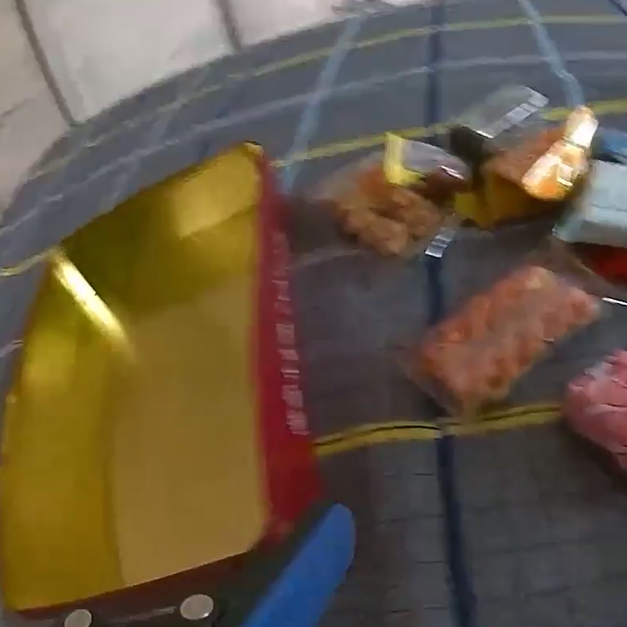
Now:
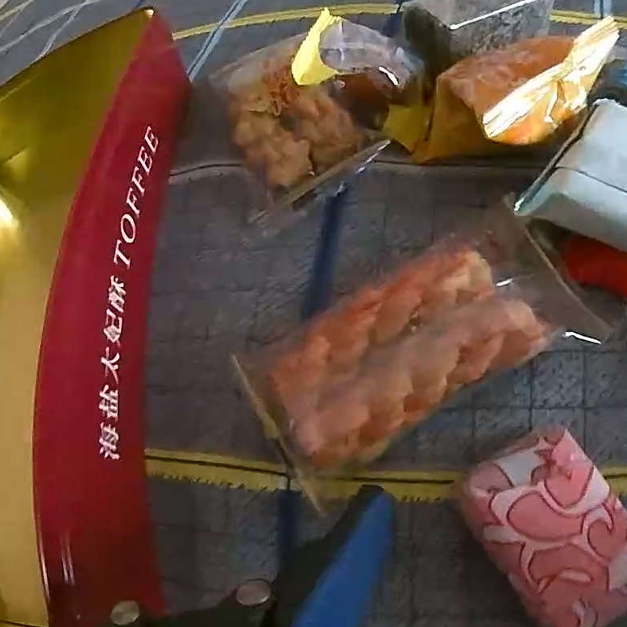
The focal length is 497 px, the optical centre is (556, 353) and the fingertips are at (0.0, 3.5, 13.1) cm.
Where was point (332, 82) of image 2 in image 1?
[414, 181]
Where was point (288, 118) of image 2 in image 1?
[384, 210]
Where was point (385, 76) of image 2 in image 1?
[449, 173]
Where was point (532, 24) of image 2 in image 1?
[535, 124]
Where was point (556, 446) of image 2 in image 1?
[618, 356]
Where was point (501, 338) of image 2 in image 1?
[569, 309]
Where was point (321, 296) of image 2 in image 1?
[438, 317]
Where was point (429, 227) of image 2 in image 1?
[503, 264]
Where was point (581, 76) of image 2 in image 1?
[578, 150]
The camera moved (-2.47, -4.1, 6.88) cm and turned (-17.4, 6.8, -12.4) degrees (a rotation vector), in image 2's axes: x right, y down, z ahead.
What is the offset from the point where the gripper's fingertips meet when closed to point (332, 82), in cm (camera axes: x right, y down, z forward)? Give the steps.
In image 1: (414, 181)
Lens distortion: too large to triangulate
Estimated depth ≈ 14.4 cm
Right of the camera ≈ -7.9 cm
Down from the camera ≈ -9.6 cm
Offset = (right, down, depth) - fingertips = (-7.9, -9.6, 14.4) - (0.0, 3.5, 13.1) = (-7.9, -13.1, 1.3) cm
Between the fingers? no
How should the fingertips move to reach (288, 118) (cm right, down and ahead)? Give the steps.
In image 1: (384, 210)
Lens distortion: too large to triangulate
Estimated depth ≈ 14.2 cm
Right of the camera ≈ -9.4 cm
Down from the camera ≈ -8.3 cm
Offset = (right, down, depth) - fingertips = (-9.4, -8.3, 14.2) - (0.0, 3.5, 13.1) = (-9.4, -11.8, 1.1) cm
Between the fingers? no
